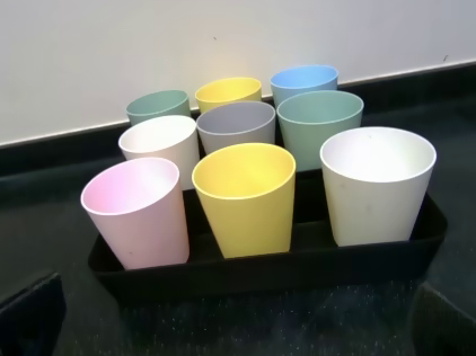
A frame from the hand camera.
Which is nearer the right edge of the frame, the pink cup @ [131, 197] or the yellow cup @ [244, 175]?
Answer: The yellow cup
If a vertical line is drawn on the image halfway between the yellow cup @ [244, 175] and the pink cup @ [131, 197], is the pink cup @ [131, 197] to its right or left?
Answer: Left
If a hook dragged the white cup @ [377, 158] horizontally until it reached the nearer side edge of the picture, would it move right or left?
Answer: Right
